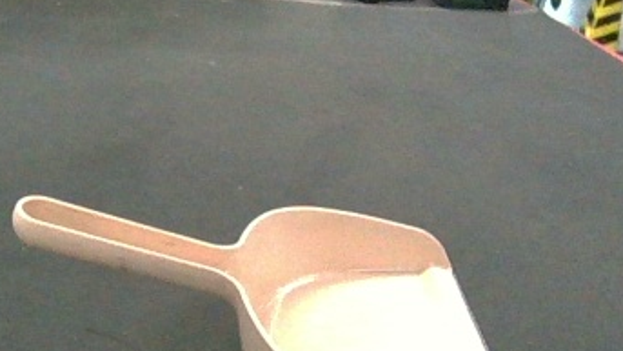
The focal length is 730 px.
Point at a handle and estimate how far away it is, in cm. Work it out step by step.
Pixel: (51, 224)
Edges: (12, 214), (226, 272)
Size in the image = √((226 - 12)² + (272 - 214)²) = 222 px
Real size ≈ 11.8 cm
Distance = focal length · real size / size in the image = 730 · 11.8 / 222 = 38.8 cm
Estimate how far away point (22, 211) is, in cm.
38.8
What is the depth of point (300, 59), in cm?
105.9
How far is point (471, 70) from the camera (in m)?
1.027
